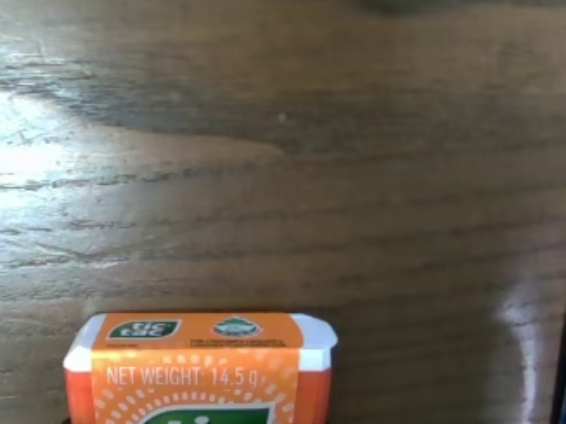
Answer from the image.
Along the camera's viewing axis, the spot at pixel column 428, row 355 is 11 cm out.
The spot at pixel column 521, row 212 appears at a camera distance of 11 cm.
The spot at pixel column 340, row 82 lies at roughly 9 cm from the camera.
